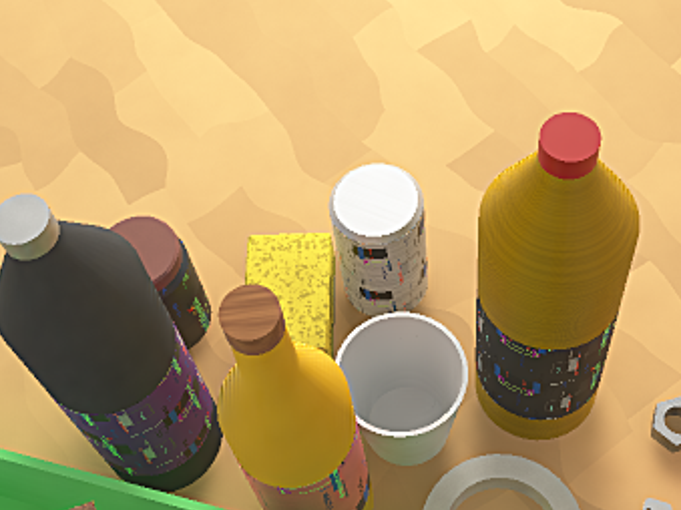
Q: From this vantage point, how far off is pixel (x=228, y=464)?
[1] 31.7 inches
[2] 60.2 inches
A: [1] 31.7 inches
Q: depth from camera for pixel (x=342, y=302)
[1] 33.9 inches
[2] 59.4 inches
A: [1] 33.9 inches
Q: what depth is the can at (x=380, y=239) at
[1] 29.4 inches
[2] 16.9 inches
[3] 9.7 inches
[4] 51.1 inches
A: [1] 29.4 inches
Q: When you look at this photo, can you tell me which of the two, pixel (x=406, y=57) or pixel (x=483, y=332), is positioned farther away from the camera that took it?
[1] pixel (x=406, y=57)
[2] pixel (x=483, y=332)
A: [1] pixel (x=406, y=57)
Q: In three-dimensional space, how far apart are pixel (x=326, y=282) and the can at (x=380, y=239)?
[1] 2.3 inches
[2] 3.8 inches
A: [2] 3.8 inches
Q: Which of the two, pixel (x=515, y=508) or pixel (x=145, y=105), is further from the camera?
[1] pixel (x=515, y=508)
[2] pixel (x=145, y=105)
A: [2] pixel (x=145, y=105)
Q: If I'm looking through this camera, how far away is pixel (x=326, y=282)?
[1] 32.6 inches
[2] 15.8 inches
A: [1] 32.6 inches
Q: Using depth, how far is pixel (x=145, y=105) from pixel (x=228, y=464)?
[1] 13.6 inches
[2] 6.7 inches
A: [1] 13.6 inches
